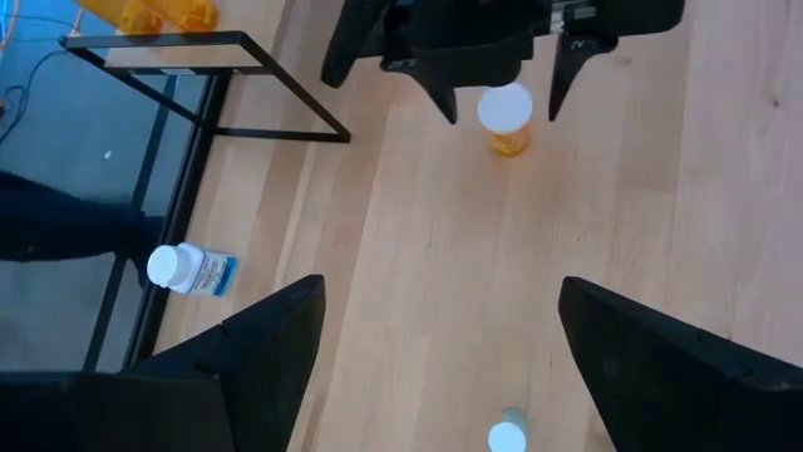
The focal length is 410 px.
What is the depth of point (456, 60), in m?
0.189
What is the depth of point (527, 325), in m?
0.360
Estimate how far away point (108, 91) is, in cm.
199.9
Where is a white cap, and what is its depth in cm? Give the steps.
Position in the image: (506, 101)
Edges: (480, 115), (531, 102)
Size in the image = sqrt((531 - 480)**2 + (115 - 102)**2) = 53 px
Real size ~ 4.3 cm
Depth = focal length * real size / size in the image = 410 * 4.3 / 53 = 33.3 cm
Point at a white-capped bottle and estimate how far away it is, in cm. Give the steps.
Position in the image: (193, 270)
Edges: (150, 259), (232, 280)
Size in the image = sqrt((232 - 150)**2 + (280 - 259)**2) = 85 px
Real size ~ 8.8 cm
Depth = focal length * real size / size in the image = 410 * 8.8 / 85 = 42.4 cm
